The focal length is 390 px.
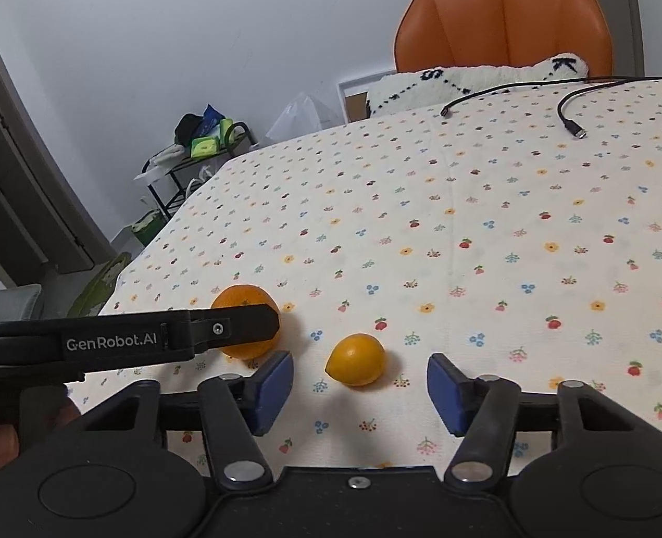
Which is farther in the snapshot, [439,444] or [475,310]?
[475,310]

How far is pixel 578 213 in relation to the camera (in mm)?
203

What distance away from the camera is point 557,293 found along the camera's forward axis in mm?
170

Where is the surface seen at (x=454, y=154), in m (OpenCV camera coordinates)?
(0.104, -0.098, 0.310)

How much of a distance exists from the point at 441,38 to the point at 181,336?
2.735 ft

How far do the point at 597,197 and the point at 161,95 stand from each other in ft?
6.906

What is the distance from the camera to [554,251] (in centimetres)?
19.0

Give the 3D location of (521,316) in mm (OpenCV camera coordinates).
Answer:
(91, 23, 170)

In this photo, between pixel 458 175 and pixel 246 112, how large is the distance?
172.5 centimetres

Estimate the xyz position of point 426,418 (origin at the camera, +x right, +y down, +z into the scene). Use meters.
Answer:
(0.040, 0.064, 0.153)

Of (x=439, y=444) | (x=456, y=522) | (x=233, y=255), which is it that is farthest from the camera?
(x=233, y=255)

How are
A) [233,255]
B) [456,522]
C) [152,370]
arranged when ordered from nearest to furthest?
[456,522]
[152,370]
[233,255]

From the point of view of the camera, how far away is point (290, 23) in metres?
1.431

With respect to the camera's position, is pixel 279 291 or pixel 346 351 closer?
pixel 346 351

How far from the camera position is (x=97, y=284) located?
7.510 feet

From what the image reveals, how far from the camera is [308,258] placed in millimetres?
272

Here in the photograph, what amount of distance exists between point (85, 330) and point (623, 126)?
39.5 centimetres

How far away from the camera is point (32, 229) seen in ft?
8.062

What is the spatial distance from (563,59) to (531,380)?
2.177 feet

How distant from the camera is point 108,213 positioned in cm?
245.3

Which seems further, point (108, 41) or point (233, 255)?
point (108, 41)

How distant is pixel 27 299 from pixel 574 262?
5.583 ft

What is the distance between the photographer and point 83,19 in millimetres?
1512
